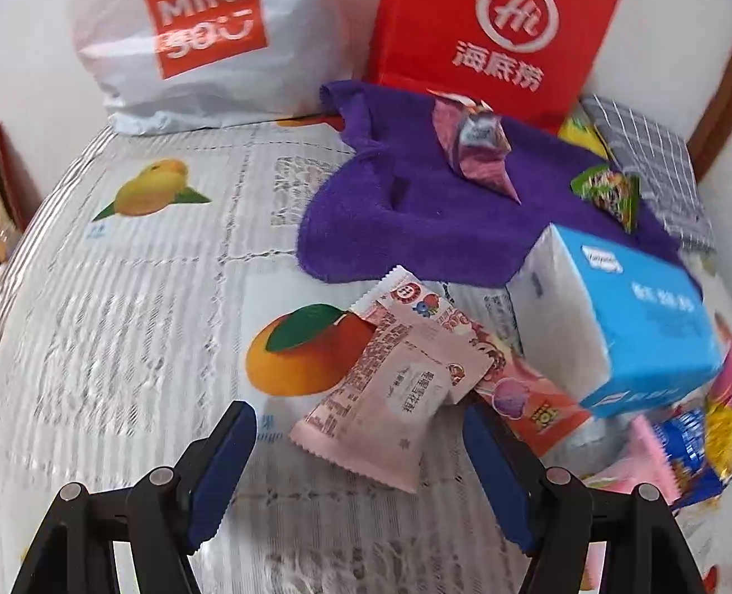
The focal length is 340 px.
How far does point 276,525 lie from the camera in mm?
105

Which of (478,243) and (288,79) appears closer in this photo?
(478,243)

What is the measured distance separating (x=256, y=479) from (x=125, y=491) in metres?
0.061

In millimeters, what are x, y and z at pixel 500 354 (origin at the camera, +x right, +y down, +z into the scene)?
(59, 25, 141)

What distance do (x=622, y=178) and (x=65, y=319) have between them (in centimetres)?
46.2

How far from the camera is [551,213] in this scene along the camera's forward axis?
0.264 metres

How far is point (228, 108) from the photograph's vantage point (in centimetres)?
25.1

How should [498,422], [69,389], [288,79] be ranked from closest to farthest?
1. [498,422]
2. [69,389]
3. [288,79]

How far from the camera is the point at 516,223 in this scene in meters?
0.240

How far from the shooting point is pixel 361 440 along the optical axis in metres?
0.120

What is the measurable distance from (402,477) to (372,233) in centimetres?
11.0

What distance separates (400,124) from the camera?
29.0 cm

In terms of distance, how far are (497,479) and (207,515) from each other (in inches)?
2.94

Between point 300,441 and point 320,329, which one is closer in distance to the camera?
point 300,441

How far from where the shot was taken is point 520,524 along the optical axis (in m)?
0.060

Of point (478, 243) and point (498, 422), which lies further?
point (478, 243)

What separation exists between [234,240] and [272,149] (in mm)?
101

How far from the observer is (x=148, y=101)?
215mm

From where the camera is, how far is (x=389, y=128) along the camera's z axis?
28.5cm

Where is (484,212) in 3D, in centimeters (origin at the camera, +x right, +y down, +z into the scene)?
(8.7, -6.3, 23.8)

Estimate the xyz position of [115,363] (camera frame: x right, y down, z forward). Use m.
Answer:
(-0.117, 0.029, 0.127)

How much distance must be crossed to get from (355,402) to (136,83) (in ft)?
0.967

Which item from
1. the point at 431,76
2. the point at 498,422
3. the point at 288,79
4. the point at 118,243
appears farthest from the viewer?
the point at 431,76
